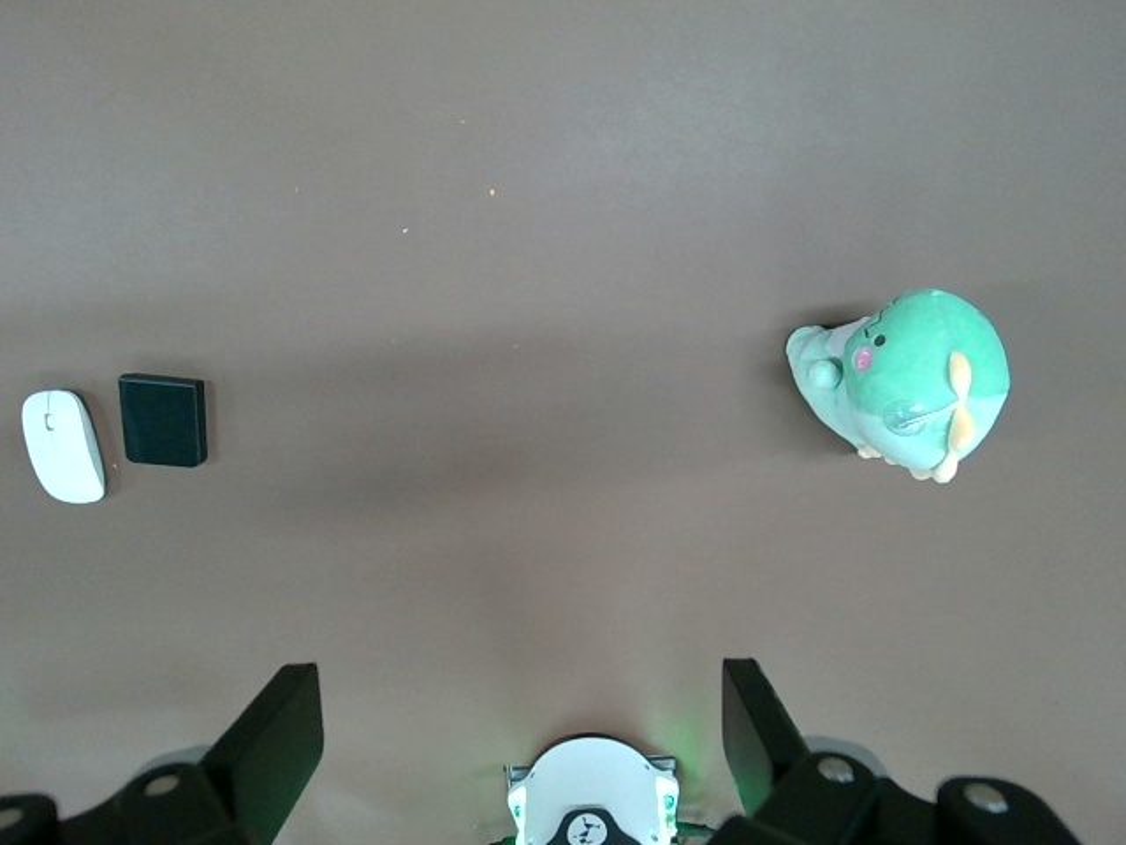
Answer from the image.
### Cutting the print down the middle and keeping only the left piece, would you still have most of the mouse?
yes

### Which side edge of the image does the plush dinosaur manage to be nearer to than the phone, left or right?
right

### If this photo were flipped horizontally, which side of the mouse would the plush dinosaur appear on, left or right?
left

